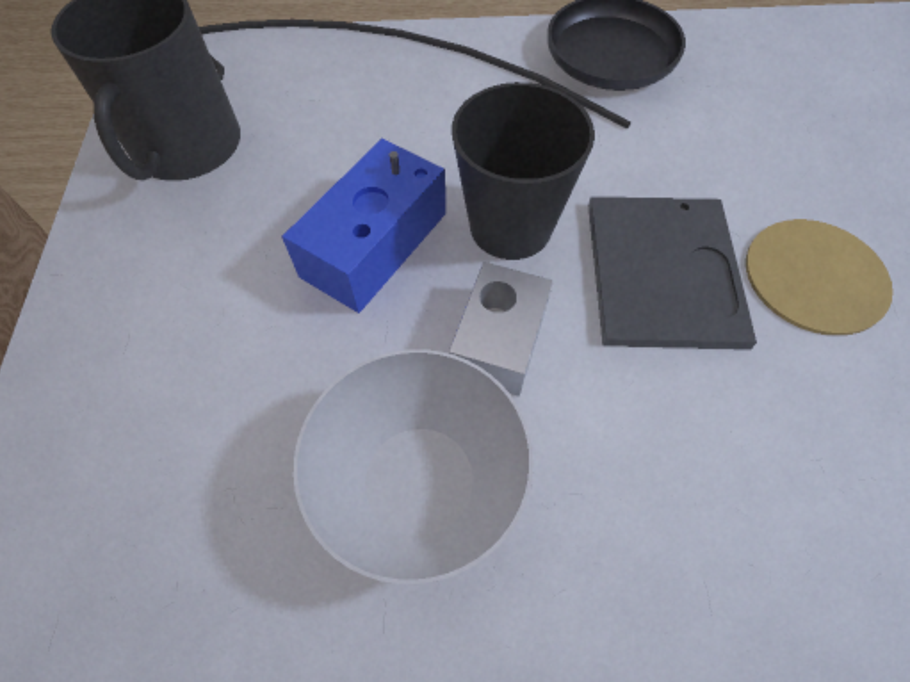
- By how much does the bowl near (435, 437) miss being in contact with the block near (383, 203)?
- 65 millimetres
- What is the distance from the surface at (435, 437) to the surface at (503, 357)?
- 64 millimetres
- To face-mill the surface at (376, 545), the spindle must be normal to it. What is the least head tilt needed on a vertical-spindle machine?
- 55 deg
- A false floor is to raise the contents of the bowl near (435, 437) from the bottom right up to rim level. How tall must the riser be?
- 48 millimetres
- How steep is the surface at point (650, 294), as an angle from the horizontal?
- 0 deg
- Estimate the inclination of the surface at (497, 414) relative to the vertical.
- 26 deg
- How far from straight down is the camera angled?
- 28 deg
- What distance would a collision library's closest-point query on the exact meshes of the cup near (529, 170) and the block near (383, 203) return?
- 13 millimetres
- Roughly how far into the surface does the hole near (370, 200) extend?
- 5 millimetres
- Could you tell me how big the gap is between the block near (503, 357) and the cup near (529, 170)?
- 25 millimetres
